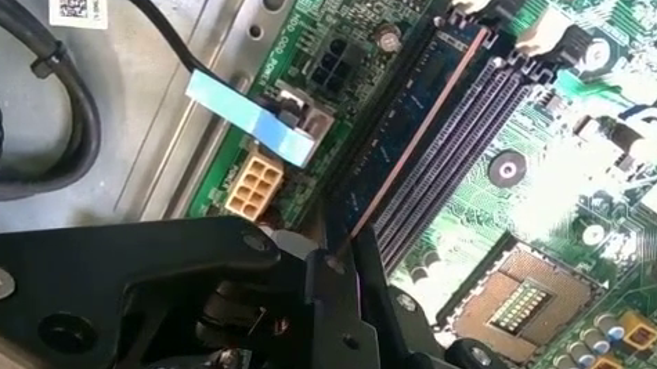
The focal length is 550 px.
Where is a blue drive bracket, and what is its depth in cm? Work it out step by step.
Pixel: (213, 94)
Edge pixels: (189, 81), (310, 156)
Size in pixels = √((310 - 189)² + (156 - 81)²) = 142 px
True size ≈ 3.6 cm
Depth = focal length × true size / size in pixels = 550 × 3.6 / 142 = 13.9 cm
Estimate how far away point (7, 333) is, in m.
0.064
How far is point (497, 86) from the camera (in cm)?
15.1
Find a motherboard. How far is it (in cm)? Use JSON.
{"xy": [522, 94], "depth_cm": 15.3}
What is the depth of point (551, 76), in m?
0.141
